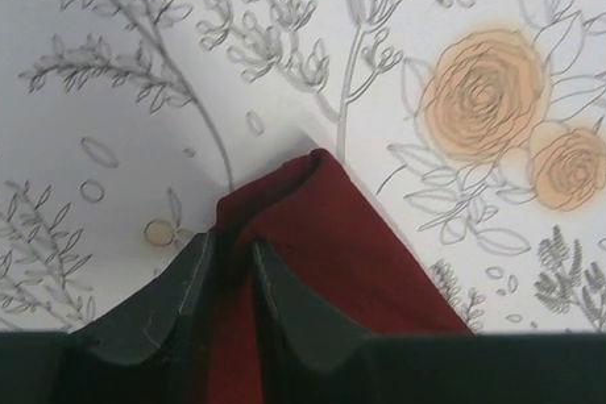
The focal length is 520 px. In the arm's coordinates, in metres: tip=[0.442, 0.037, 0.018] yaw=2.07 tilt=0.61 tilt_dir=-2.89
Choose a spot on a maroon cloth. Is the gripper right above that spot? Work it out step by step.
Maroon cloth: at (304, 207)
Spot straight below the gripper: (229, 247)
Error right in the image ≈ 0.021 m
Error up in the image ≈ 0.011 m
Image right, in the arm's axes = (cos(yaw), sin(yaw)) = (cos(2.07), sin(2.07)) = (-0.479, 0.878)
Image up, in the arm's axes = (-sin(yaw), cos(yaw)) = (-0.878, -0.479)
Move = error right * image right + error up * image up = 0.021 * (-0.479, 0.878) + 0.011 * (-0.878, -0.479) = (-0.020, 0.013) m
New position = tip + move = (0.442, 0.037) + (-0.020, 0.013) = (0.422, 0.050) m
Length of the move = sqrt((-0.020)^2 + 0.013^2) = 0.024 m
Lined up (within 0.02 m)? 0.024 >= 0.02, so no
